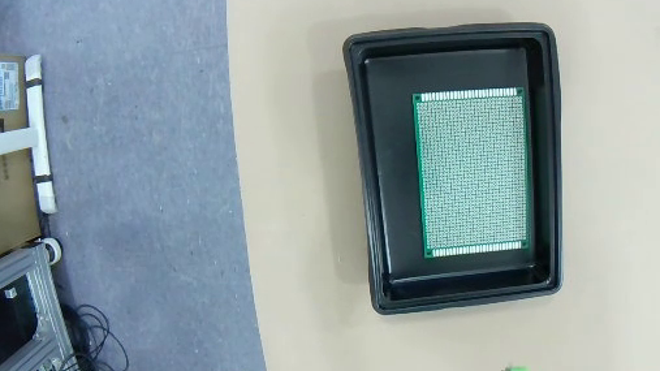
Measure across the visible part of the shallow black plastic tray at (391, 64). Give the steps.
Physical size ≈ 13.3 cm
Edge pixels: (362, 175), (559, 152)
Size in pixels = √((559 − 362)² + (175 − 152)²) = 198 px
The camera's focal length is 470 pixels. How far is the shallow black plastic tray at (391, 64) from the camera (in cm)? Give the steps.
Depth = focal length × physical size ÷ size in pixels = 470 × 13.3 ÷ 198 = 31.6 cm
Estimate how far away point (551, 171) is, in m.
0.303
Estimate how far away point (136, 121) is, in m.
1.152
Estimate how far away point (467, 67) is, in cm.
30.7
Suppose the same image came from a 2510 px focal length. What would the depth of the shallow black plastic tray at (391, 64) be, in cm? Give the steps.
Depth = focal length × physical size ÷ size in pixels = 2510 × 13.3 ÷ 198 = 168.6 cm
